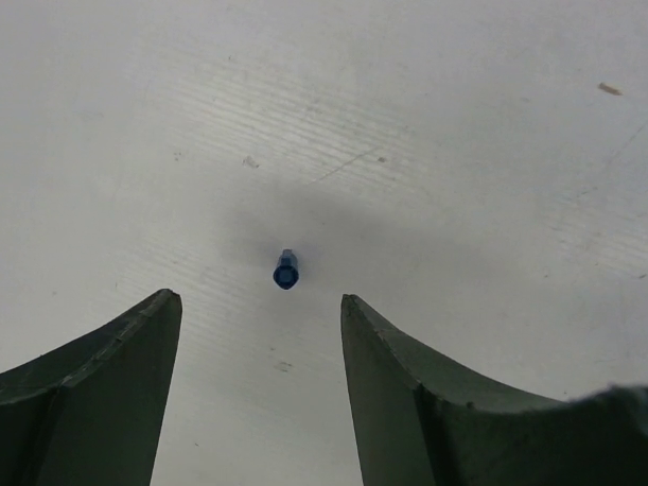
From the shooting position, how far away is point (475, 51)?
0.840 feet

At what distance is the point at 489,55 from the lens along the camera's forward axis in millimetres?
257

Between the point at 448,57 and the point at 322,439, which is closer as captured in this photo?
the point at 448,57

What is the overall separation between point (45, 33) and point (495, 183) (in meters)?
0.267

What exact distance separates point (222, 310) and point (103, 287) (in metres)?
0.073

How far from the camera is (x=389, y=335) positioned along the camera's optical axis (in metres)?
0.105

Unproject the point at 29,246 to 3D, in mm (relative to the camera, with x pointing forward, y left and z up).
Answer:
(257, 177, -2)

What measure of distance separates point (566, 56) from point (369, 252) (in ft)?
0.480

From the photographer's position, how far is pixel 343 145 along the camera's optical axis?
0.259 meters

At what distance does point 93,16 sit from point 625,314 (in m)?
0.344

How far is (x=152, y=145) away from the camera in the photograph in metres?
0.254

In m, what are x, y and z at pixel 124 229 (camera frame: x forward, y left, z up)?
(0.258, 0.117, 0.008)

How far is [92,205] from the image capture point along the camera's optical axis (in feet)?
0.839

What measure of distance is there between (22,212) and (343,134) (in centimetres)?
19.4

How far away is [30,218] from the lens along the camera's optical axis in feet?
0.838

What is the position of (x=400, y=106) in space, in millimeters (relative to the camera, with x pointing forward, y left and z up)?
(258, -41, 74)

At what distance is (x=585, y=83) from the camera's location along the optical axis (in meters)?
0.261

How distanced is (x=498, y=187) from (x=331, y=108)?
0.102 metres

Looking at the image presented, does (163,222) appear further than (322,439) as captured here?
No

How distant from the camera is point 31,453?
58 mm

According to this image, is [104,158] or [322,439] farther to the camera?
[322,439]
